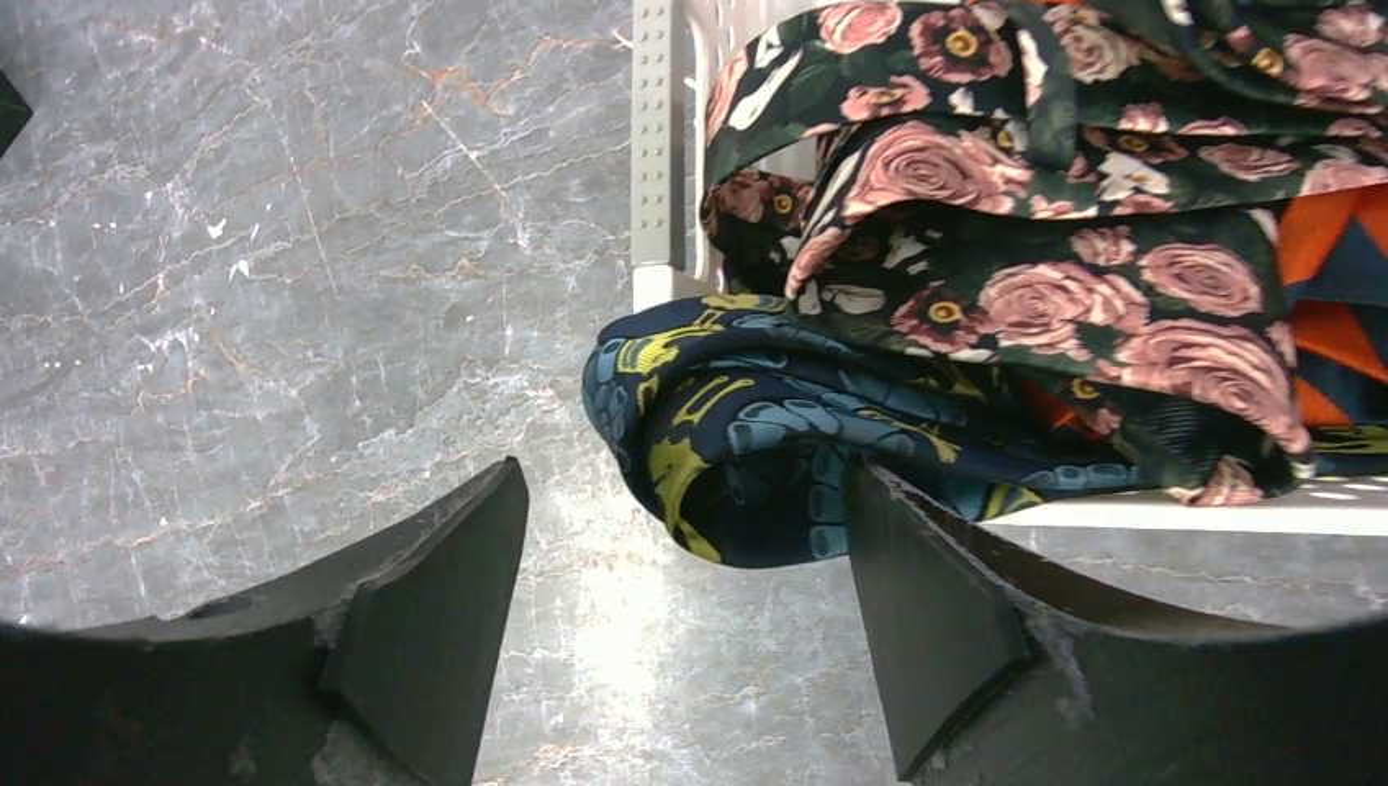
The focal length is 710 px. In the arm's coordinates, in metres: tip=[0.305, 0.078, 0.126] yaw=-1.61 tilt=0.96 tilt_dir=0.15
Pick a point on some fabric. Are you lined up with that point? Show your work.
Fabric: at (1028, 315)
Going straight down, the gripper lands at: (682, 474)
Offset right in the picture ≈ 0.072 m
Offset up in the picture ≈ 0.035 m
Picture right, in the arm's axes = (cos(yaw), sin(yaw)) = (cos(-1.61), sin(-1.61)) = (-0.039, -0.999)
Picture up, in the arm's axes = (-sin(yaw), cos(yaw)) = (0.999, -0.039)
Move = offset right × picture right + offset up × picture up = 0.072 × (-0.039, -0.999) + 0.035 × (0.999, -0.039) = (0.032, -0.073) m
New position = tip + move = (0.305, 0.078) + (0.032, -0.073) = (0.337, 0.005) m
Length of the move = √(0.032² + (-0.073)²) = 0.080 m
Lined up (within 0.02 m)? 0.080 ≥ 0.02, so no
